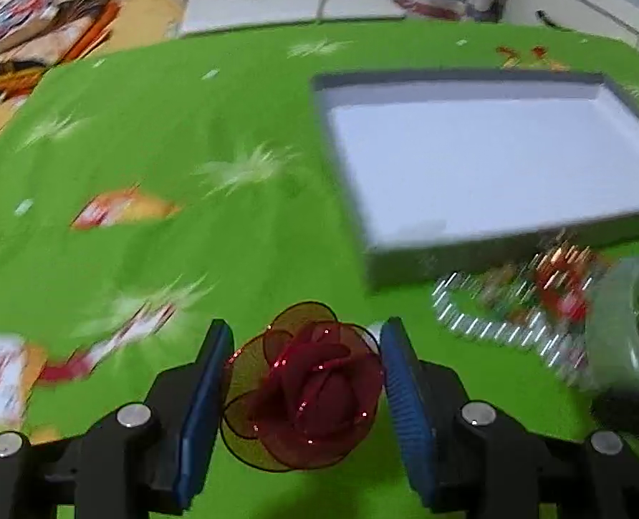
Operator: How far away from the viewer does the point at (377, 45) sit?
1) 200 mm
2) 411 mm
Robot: 2
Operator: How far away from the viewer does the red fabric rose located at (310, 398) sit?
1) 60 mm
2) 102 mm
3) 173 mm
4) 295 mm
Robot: 2
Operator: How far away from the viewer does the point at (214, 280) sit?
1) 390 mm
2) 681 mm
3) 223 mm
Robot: 3
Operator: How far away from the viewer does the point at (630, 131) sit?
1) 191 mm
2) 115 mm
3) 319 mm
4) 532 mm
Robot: 3
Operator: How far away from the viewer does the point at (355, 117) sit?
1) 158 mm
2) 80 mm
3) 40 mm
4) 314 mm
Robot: 4
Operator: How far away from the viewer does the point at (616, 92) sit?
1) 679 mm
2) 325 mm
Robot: 2
